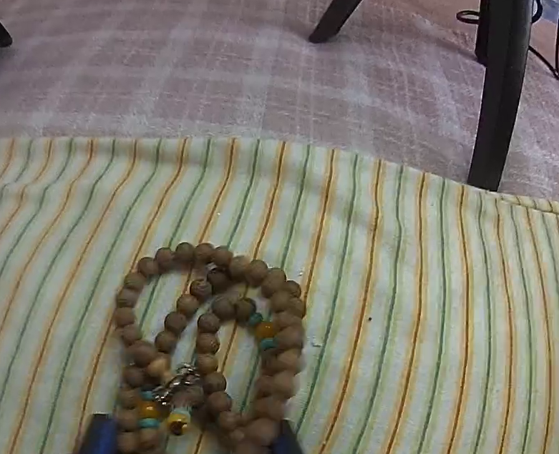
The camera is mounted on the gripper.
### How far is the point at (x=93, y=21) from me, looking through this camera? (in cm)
The range from the camera to the point at (x=93, y=21) is 24.3 centimeters.

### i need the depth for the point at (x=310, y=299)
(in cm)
The point at (x=310, y=299) sits 13.5 centimeters from the camera.

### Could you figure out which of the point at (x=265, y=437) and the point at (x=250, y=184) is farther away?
Of the point at (x=265, y=437) and the point at (x=250, y=184), the more distant from the viewpoint is the point at (x=250, y=184).

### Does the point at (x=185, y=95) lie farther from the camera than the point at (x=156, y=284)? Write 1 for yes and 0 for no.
1

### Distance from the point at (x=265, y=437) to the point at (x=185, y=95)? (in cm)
The straight-line distance between the point at (x=185, y=95) and the point at (x=265, y=437) is 15.1 centimeters.

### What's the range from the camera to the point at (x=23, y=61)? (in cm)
The picture puts the point at (x=23, y=61) at a depth of 21.7 centimeters.

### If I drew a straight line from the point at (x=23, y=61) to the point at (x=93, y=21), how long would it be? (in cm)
The point at (x=93, y=21) lies at a distance from the point at (x=23, y=61) of about 5.3 centimeters.

